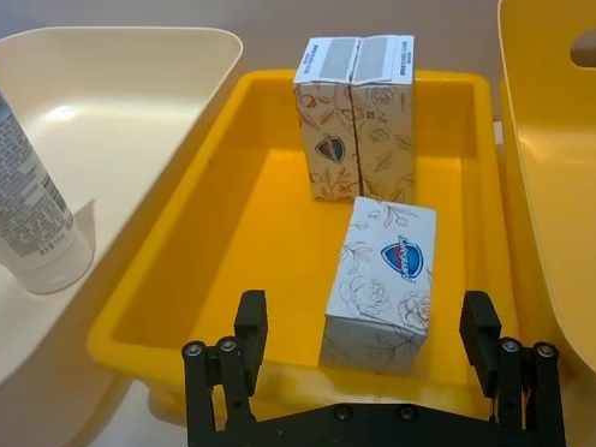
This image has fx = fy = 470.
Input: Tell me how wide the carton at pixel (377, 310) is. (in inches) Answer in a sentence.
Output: Measured across, the carton at pixel (377, 310) comes to 1.3 inches.
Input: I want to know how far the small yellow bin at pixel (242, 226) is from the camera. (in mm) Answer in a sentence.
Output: Looking through the camera, the small yellow bin at pixel (242, 226) is about 339 millimetres away.
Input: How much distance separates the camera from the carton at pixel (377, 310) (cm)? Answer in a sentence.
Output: The carton at pixel (377, 310) appears at a camera distance of 16.2 centimetres.
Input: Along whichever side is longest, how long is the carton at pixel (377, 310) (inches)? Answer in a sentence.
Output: The object referred to as the carton at pixel (377, 310) is roughly 2.6 inches long.
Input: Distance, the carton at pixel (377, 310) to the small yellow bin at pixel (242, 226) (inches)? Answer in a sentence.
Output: Between the carton at pixel (377, 310) and the small yellow bin at pixel (242, 226), the distance is 7.7 inches.
